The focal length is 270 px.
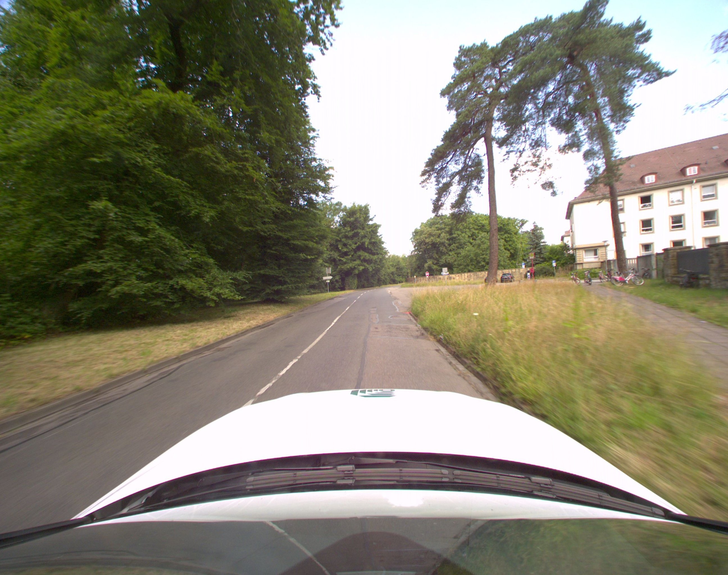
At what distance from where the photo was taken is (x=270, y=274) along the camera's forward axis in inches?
753

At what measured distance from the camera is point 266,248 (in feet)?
65.8

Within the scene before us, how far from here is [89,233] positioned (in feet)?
29.9

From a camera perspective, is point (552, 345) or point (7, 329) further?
point (7, 329)

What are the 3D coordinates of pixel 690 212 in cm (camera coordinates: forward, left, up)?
(3720, -4388, 989)

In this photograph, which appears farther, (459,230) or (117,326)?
(459,230)

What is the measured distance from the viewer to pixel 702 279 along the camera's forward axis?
13.0 metres

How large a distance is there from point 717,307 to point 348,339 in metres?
8.91

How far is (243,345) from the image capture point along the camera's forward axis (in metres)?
7.88

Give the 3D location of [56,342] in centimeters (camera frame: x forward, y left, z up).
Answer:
(829, 953, -170)

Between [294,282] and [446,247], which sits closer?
[294,282]

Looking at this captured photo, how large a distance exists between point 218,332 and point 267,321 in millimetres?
3239

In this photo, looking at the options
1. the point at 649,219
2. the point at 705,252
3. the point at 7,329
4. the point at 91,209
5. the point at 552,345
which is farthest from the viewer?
the point at 649,219

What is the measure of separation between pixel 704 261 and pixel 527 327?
1655cm

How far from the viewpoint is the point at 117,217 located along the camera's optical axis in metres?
9.48

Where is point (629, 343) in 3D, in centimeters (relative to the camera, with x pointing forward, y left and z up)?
(335, -321, -70)

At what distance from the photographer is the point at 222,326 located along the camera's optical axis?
1050 centimetres

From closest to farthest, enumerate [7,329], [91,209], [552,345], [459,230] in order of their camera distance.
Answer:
[552,345] < [7,329] < [91,209] < [459,230]

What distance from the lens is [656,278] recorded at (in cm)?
1906

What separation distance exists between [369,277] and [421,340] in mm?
68667

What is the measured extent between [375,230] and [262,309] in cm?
4267

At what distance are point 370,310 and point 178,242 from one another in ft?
28.5

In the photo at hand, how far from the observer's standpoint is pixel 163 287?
10787mm
